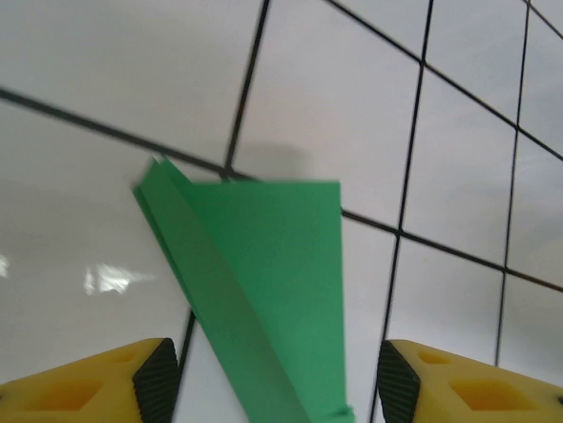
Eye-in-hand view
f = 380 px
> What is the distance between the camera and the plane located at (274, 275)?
14.4 centimeters.
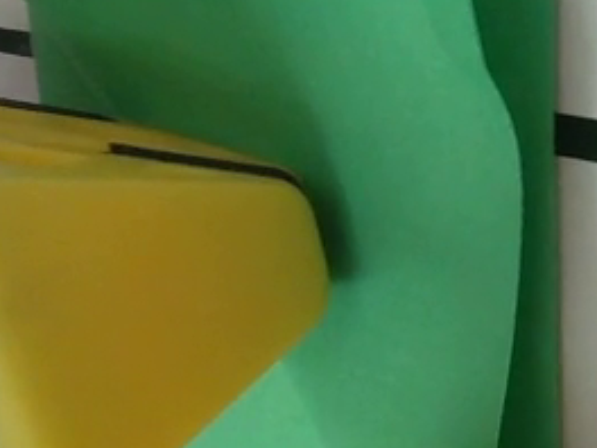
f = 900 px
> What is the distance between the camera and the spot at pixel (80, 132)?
10.9 centimeters.
